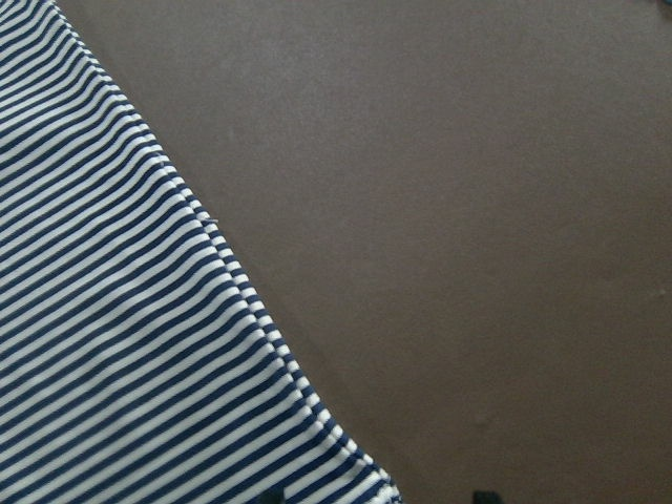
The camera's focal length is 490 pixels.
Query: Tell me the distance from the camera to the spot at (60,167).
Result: The depth of the spot at (60,167) is 21.8 cm.
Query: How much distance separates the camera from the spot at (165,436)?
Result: The spot at (165,436) lies at roughly 17.7 cm from the camera.
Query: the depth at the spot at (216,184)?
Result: In this image, the depth of the spot at (216,184) is roughly 20.2 cm.
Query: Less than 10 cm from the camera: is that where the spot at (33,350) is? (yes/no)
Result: no
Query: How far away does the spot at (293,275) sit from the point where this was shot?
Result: The spot at (293,275) appears at a camera distance of 18.7 cm.
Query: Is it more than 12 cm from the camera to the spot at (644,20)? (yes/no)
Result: yes
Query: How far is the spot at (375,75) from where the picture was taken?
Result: The spot at (375,75) lies at roughly 20.5 cm from the camera.
